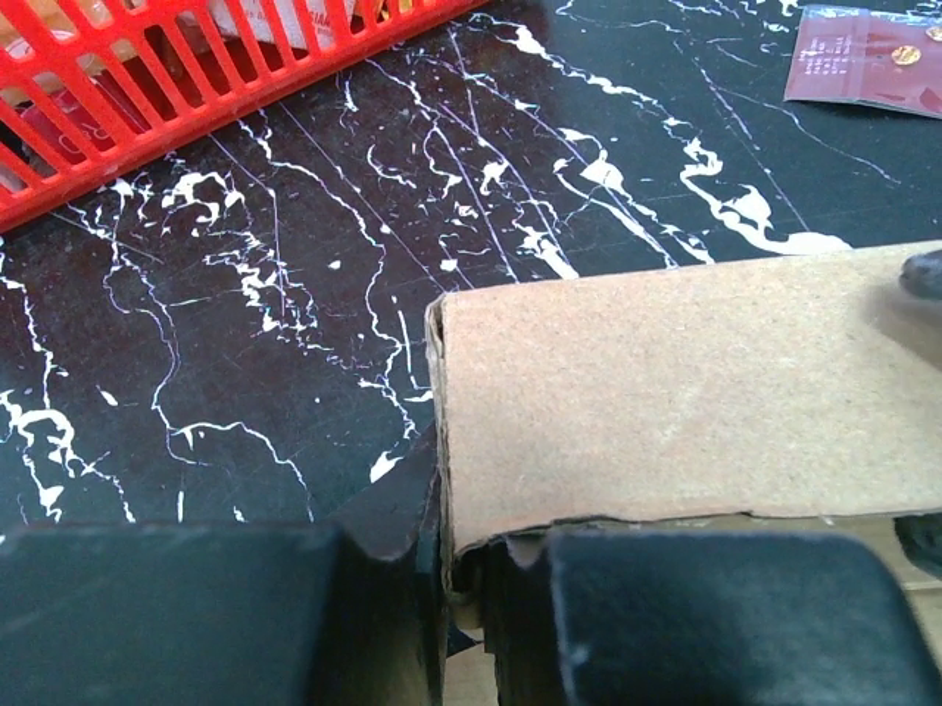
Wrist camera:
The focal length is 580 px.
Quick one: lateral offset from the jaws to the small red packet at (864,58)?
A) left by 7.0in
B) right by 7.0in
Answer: B)
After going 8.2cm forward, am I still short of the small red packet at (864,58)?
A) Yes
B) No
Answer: A)
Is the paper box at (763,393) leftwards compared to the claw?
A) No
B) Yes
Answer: A)
